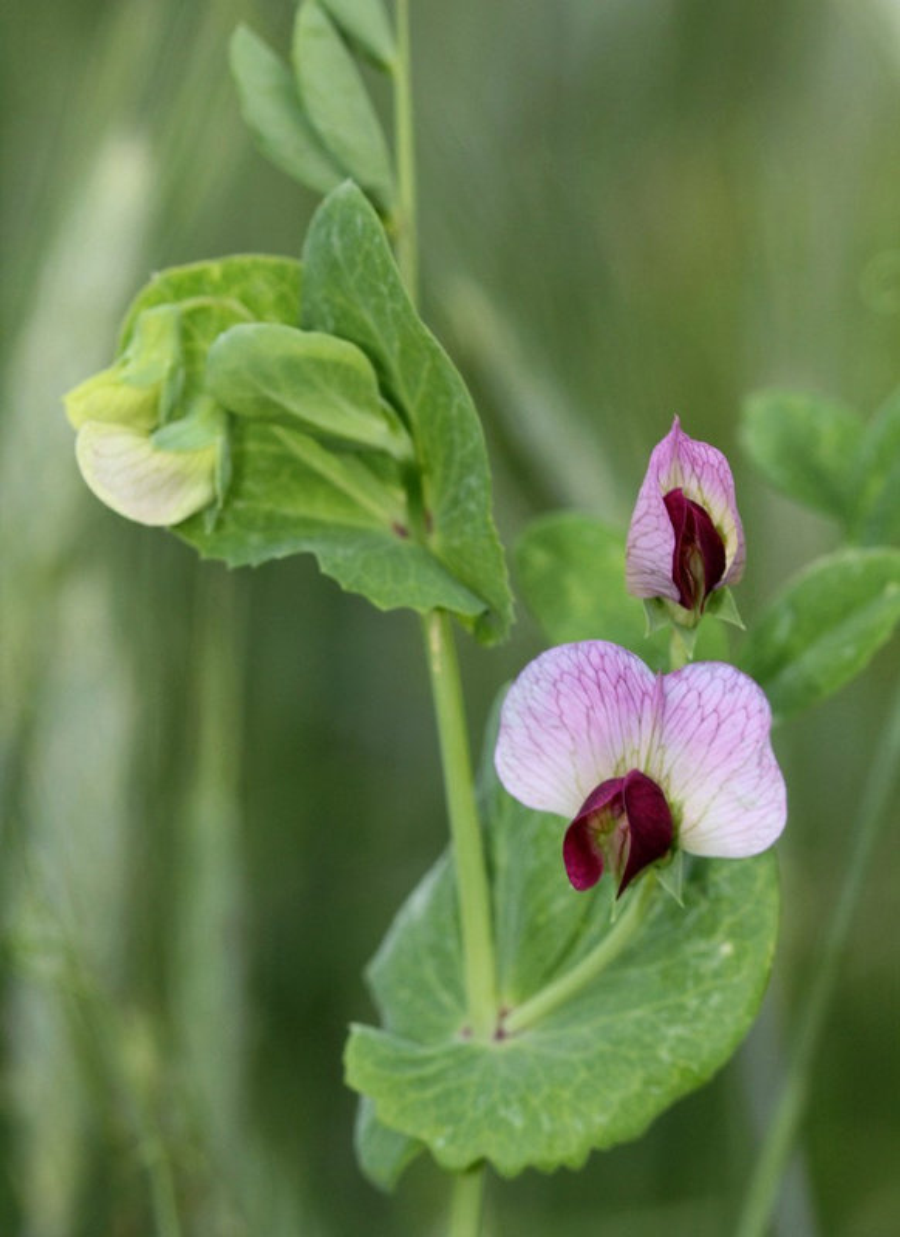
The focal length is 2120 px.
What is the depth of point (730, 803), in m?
0.156
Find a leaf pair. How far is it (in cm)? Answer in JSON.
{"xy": [572, 1042], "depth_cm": 18.6}
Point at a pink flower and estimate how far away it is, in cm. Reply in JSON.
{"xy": [640, 758], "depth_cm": 16.0}
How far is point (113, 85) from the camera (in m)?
0.268
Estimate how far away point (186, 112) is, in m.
0.262
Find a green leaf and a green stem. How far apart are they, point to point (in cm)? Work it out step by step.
Green leaf: pixel (413, 388), depth ≈ 17.7 cm
Green stem: pixel (464, 824), depth ≈ 18.2 cm
Gap across the image ≈ 3.7 cm
Depth gap = 18.2 − 17.7 = 0.5 cm
Straight-line distance = √(gap across the image² + depth gap²) = √(3.7² + 0.5²) = 3.7 cm
